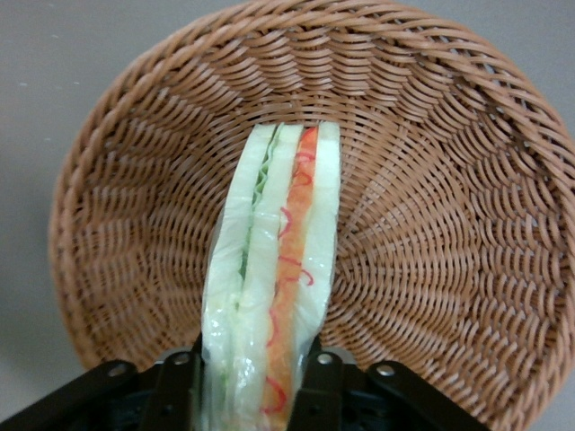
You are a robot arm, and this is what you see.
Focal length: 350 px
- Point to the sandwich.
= [279, 243]
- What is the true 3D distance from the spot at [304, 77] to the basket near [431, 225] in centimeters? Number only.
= 11.6
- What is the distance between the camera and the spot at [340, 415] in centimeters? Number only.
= 8.5
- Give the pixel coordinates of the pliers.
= no pliers visible
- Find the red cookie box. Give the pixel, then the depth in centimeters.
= not found
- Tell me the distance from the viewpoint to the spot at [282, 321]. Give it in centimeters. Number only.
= 13.2
